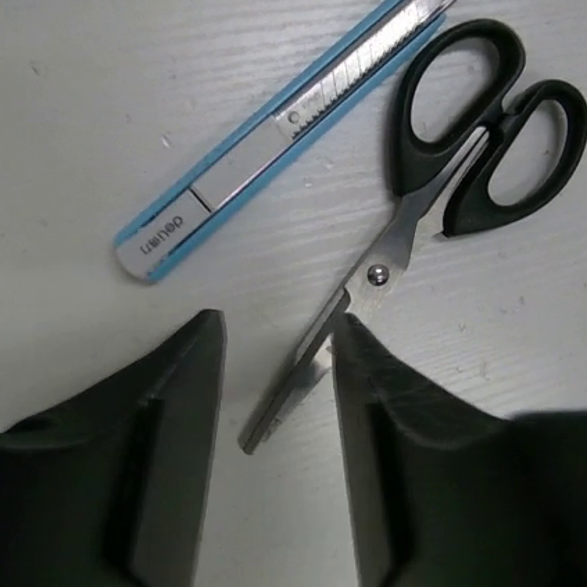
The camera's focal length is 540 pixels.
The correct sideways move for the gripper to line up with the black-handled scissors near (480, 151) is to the right.
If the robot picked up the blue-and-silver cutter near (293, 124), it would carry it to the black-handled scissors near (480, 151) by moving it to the right in the frame.
